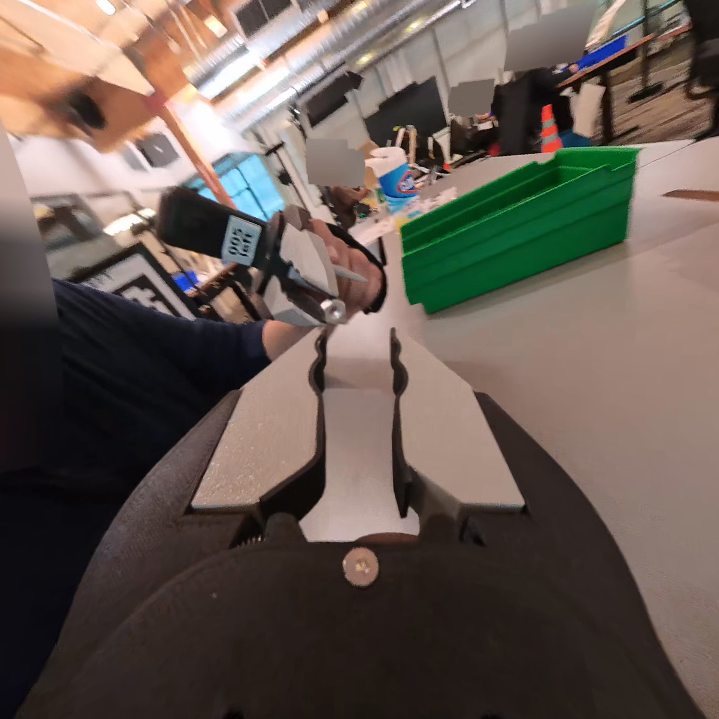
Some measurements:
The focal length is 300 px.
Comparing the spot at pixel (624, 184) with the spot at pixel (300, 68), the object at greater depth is the spot at pixel (300, 68).
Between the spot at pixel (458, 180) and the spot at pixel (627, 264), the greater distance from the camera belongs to the spot at pixel (458, 180).
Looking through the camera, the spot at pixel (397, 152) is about 28.7 in away.
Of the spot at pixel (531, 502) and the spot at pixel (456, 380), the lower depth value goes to the spot at pixel (531, 502).
